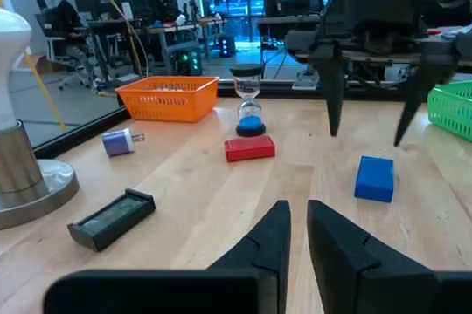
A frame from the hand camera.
**Is the red block at <249, 149> located right or left of the gripper in the camera view?
A. right B. left**
B. left

**Can you tell me whether moving the gripper 500 millimetres forward would leave its fingertips short of the red block at <249, 149>?
A. No B. Yes**
A. No

**gripper left of the small hourglass at <248, 110>?
A. No B. Yes**
A. No

